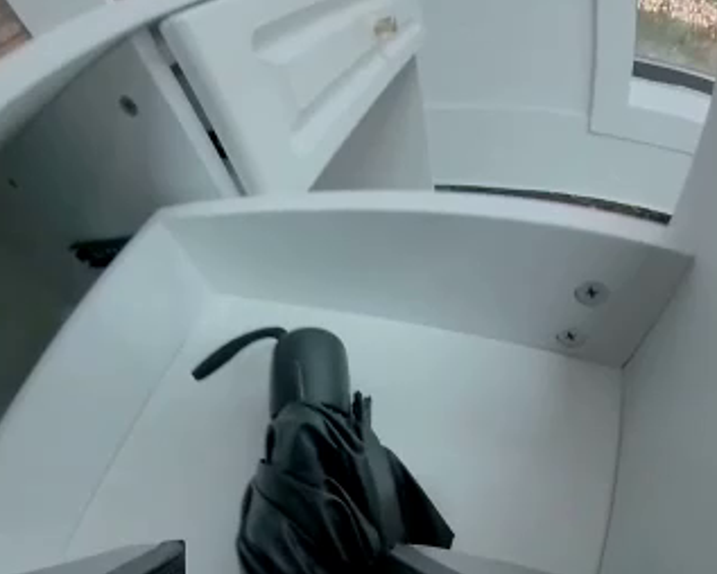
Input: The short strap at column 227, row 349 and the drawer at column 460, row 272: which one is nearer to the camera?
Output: The drawer.
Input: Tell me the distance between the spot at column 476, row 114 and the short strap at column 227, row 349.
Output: About 37.4 inches.
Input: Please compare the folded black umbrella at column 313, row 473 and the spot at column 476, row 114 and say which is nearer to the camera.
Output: The folded black umbrella at column 313, row 473.
